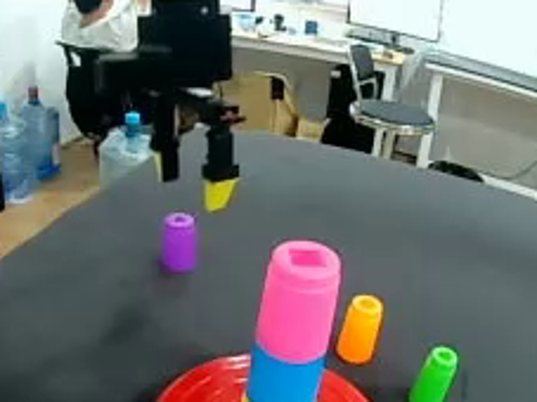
Before I go further, how long is the pink cylinder near (299, 301)? Reply in plain English.
The real-world length of the pink cylinder near (299, 301) comes to approximately 64 mm.
To pick up the pink cylinder near (299, 301), how wide is it across? Reply in plain English.
The physical width of the pink cylinder near (299, 301) comes out to 38 mm.
If I'm looking through this camera, how far away is the pink cylinder near (299, 301)? Reply in plain English.
As far as I can tell, the pink cylinder near (299, 301) is 246 mm from the camera.
